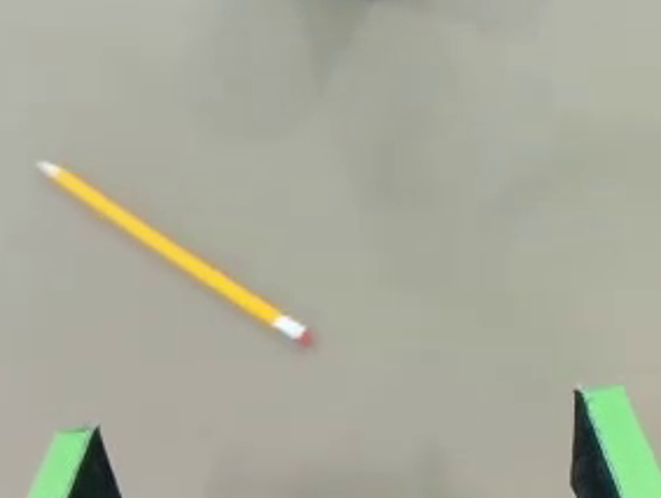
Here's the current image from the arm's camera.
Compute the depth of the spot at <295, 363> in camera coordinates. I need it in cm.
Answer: 43.2 centimetres
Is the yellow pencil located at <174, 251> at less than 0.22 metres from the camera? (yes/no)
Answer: no
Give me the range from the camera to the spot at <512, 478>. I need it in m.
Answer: 0.410 metres
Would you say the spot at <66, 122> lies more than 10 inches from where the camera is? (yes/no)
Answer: yes
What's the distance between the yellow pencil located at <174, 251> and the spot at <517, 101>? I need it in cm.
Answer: 20.9 centimetres
